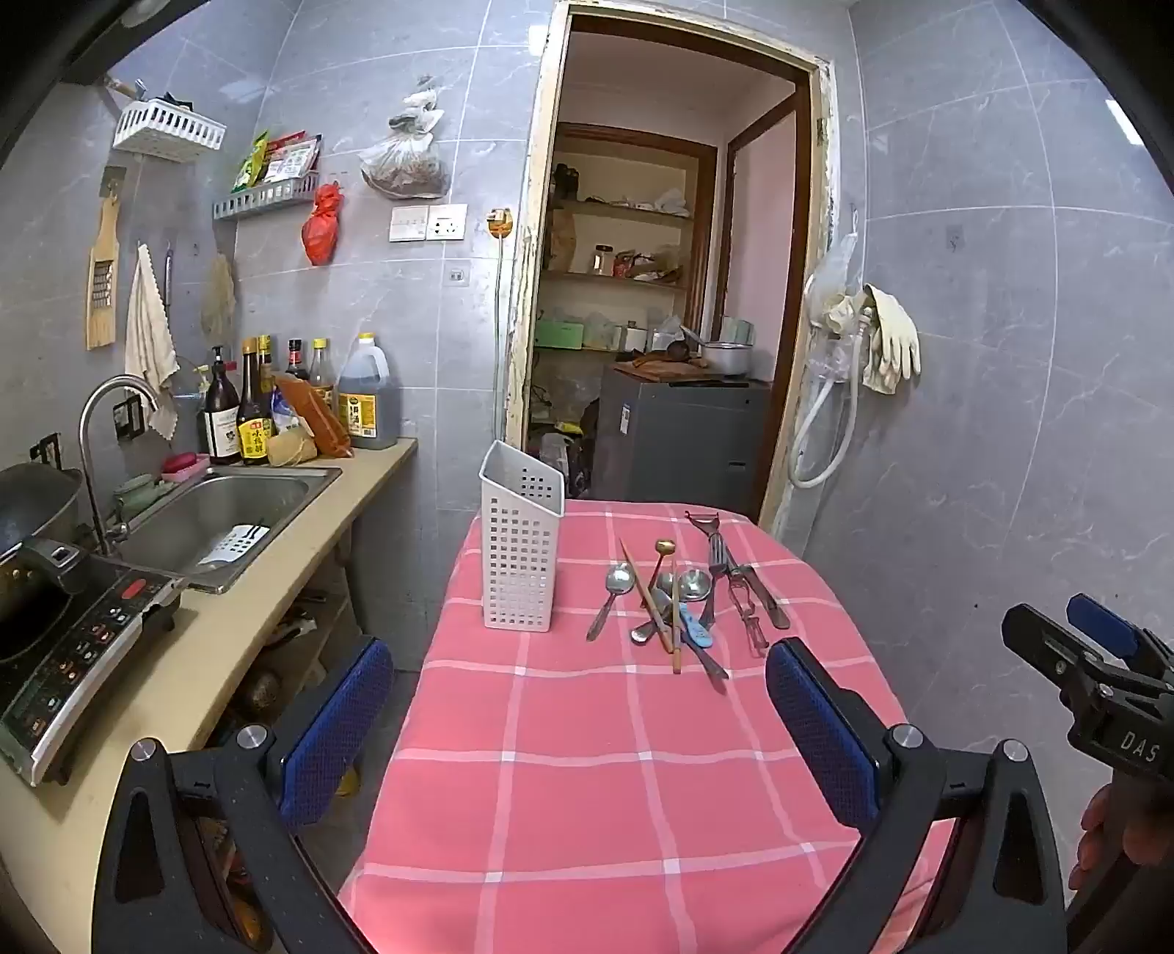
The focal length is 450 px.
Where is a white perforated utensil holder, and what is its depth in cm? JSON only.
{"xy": [519, 546], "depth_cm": 41.5}
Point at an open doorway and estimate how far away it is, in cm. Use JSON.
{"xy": [661, 293], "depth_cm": 215.0}
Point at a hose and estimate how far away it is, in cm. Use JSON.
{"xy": [853, 409], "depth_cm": 89.8}
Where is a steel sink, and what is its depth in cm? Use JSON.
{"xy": [219, 514], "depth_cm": 71.5}
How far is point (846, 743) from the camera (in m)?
0.066
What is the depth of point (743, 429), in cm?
146.3
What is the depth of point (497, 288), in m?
0.881
